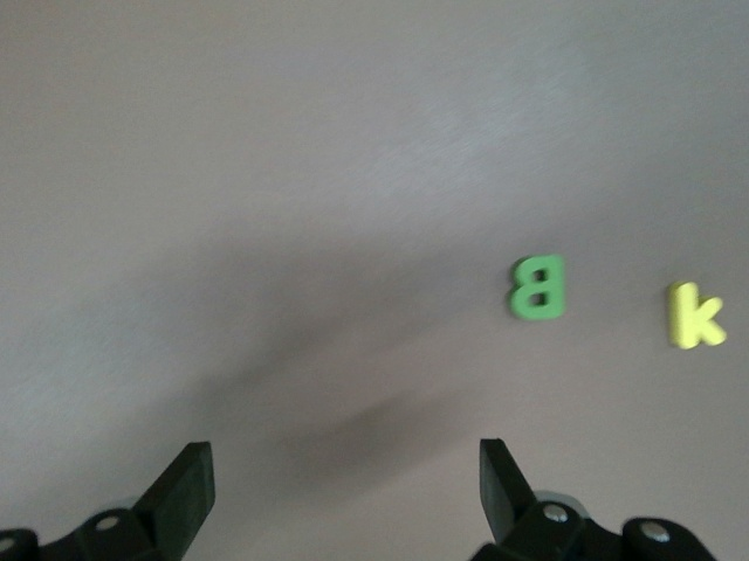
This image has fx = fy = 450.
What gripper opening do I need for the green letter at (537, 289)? Around 0.025 m.
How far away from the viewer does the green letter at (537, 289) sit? Around 0.221 m.
